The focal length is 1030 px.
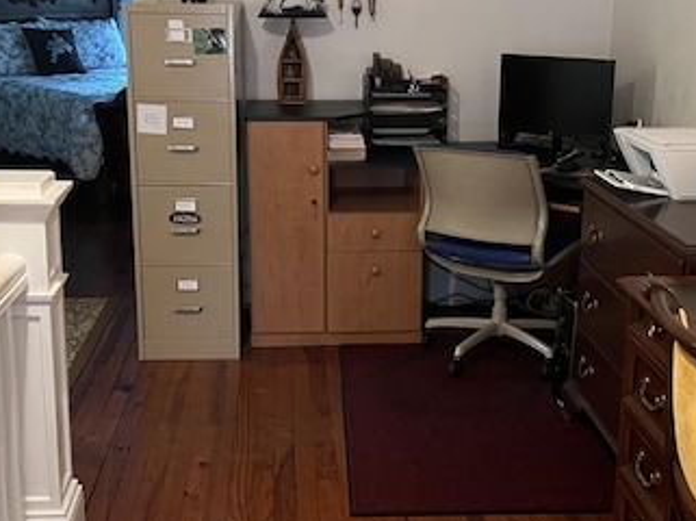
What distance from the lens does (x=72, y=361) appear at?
3890 millimetres

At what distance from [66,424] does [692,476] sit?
1.35 meters

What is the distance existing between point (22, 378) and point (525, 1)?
2.90 metres

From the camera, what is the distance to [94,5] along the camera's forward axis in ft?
25.8

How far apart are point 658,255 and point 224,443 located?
58.4 inches

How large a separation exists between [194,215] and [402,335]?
0.94 metres

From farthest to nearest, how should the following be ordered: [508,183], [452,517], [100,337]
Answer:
[100,337], [508,183], [452,517]

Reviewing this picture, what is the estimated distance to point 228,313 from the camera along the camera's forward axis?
3933 millimetres

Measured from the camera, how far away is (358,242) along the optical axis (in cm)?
395

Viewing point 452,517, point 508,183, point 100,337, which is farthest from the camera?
point 100,337

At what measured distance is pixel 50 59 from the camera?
6920mm

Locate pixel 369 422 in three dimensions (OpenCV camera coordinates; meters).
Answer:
(0.07, 0.53, 3.37)

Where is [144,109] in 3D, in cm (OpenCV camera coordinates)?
(-74, -54, 373)

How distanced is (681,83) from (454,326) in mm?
1206

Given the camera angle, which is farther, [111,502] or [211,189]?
[211,189]

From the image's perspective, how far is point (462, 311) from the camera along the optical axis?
4.43 metres

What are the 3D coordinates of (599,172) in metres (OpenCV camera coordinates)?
(0.74, -0.26, 3.04)

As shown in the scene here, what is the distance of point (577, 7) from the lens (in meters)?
4.31

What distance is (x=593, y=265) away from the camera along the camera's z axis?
3.05 meters

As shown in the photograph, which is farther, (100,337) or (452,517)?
(100,337)

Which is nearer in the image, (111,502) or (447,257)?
(111,502)

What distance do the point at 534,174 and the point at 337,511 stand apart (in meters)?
1.29

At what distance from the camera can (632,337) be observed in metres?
2.32
